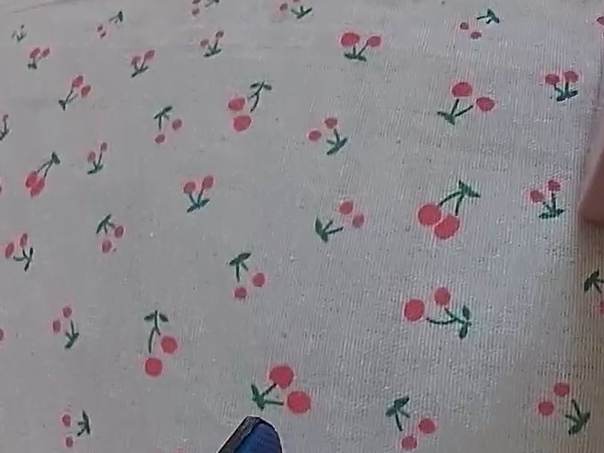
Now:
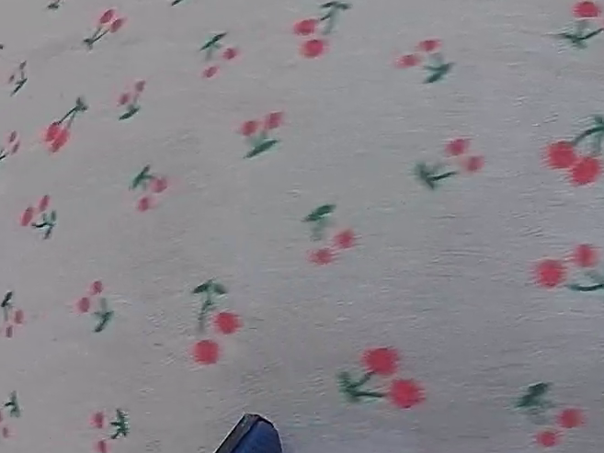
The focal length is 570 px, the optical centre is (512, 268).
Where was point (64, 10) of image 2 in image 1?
[42, 70]
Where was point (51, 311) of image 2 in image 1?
[28, 330]
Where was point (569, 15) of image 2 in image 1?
[448, 94]
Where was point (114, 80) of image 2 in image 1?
[83, 139]
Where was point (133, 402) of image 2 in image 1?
[95, 406]
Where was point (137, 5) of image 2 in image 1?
[103, 73]
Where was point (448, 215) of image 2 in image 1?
[338, 261]
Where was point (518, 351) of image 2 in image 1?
[387, 371]
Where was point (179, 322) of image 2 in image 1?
[132, 342]
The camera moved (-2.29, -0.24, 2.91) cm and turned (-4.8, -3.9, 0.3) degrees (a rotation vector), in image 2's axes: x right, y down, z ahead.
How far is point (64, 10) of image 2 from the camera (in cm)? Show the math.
In image 1: (42, 70)
Lens distortion: too large to triangulate
Estimated depth ≈ 13.8 cm
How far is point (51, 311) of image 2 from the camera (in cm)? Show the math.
In image 1: (28, 330)
Lens distortion: too large to triangulate
Estimated depth ≈ 11.4 cm
